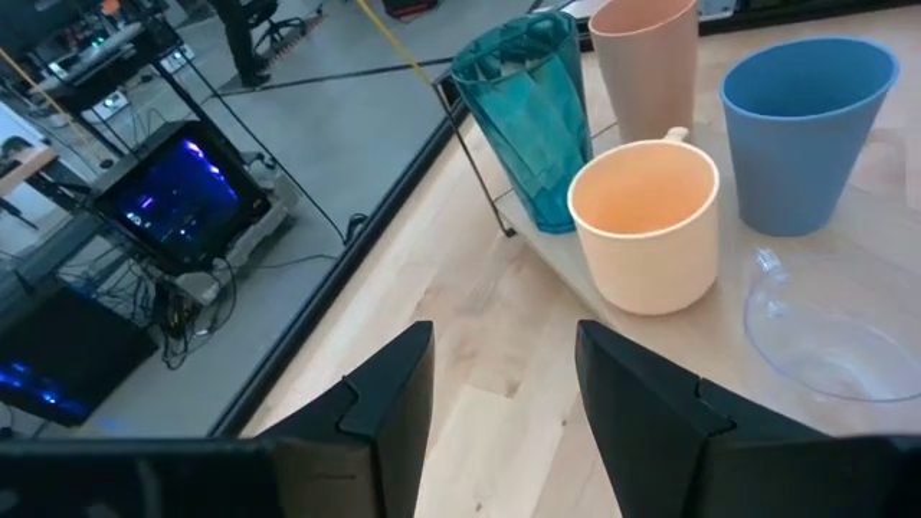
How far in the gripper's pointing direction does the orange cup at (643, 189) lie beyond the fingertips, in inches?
8.5 in

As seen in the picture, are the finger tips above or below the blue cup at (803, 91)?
below

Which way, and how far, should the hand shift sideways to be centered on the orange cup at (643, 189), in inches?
4.3 in right

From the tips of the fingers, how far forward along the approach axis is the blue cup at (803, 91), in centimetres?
21.7 cm

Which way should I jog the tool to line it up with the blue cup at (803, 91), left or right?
right

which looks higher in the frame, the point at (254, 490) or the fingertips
the fingertips

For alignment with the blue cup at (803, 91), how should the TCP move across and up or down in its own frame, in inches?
8.1 in right, 2.3 in up

